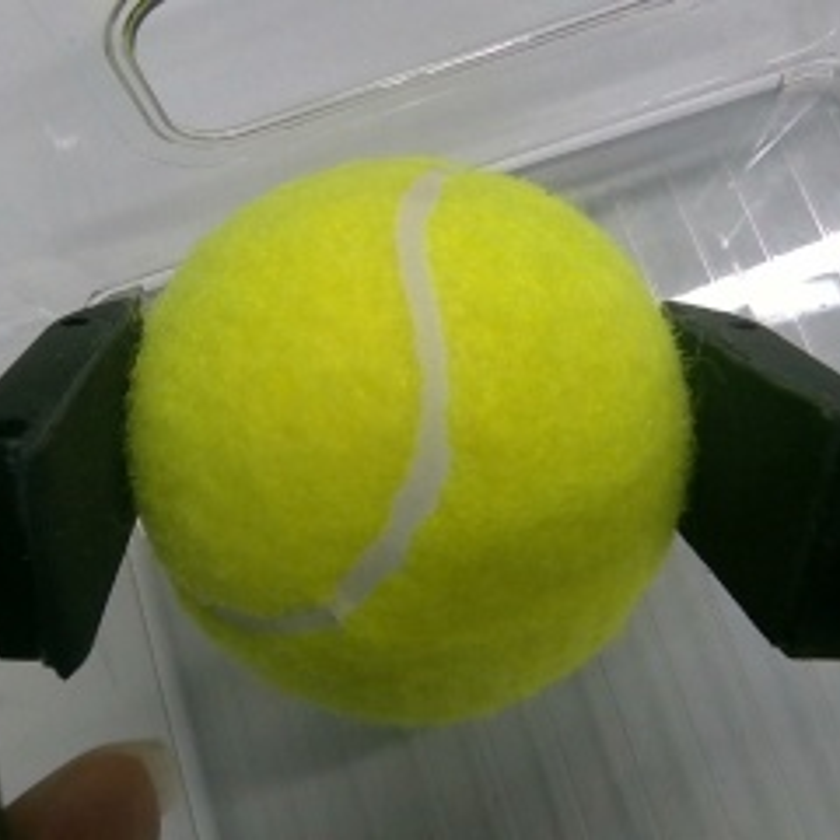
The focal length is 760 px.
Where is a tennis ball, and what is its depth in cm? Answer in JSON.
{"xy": [407, 411], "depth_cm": 7.7}
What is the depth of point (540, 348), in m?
0.080
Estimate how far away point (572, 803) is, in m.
0.115
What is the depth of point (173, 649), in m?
0.125
